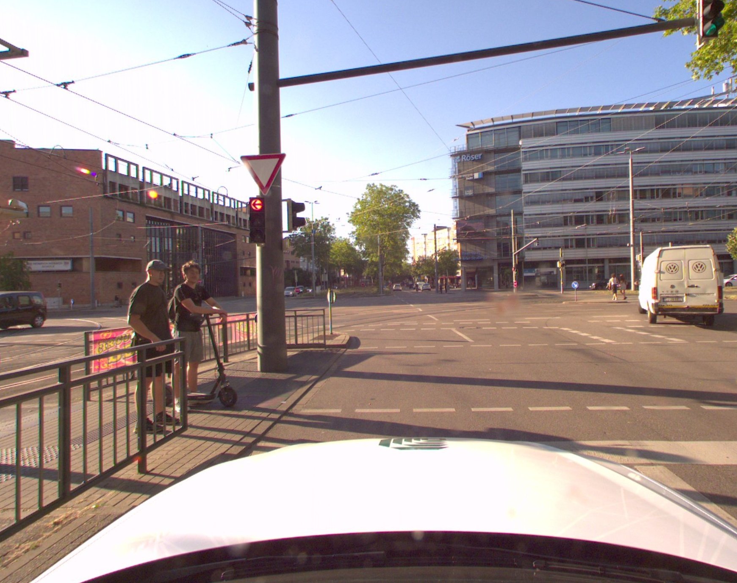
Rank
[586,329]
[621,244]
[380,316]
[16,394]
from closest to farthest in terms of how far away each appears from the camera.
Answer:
[16,394], [586,329], [380,316], [621,244]

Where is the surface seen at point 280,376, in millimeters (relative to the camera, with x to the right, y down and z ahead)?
(-1469, 1423, 7254)

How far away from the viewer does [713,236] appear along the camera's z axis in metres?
52.6

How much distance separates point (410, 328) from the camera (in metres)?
14.3

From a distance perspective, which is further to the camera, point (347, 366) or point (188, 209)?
point (188, 209)

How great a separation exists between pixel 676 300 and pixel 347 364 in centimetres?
1082

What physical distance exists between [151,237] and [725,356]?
70.6 meters

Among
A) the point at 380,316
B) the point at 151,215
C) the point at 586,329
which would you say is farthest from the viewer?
the point at 151,215

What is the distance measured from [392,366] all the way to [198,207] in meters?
77.1

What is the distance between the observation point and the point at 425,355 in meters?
8.72

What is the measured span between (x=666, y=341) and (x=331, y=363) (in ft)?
27.2

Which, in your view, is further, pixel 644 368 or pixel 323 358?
pixel 323 358

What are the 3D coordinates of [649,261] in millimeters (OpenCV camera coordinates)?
(10374, -1094, 14113)

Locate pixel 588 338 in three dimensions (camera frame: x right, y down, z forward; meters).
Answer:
(5.90, 1.25, 10.47)

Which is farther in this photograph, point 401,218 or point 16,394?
point 401,218

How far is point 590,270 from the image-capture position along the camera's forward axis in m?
60.9

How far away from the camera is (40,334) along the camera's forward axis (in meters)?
18.3

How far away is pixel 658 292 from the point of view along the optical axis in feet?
40.1

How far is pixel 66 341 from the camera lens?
50.6ft

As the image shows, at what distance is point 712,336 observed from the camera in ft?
33.6

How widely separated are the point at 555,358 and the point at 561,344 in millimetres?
2131

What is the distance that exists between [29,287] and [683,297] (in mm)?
63211

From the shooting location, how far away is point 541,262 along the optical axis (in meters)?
59.4
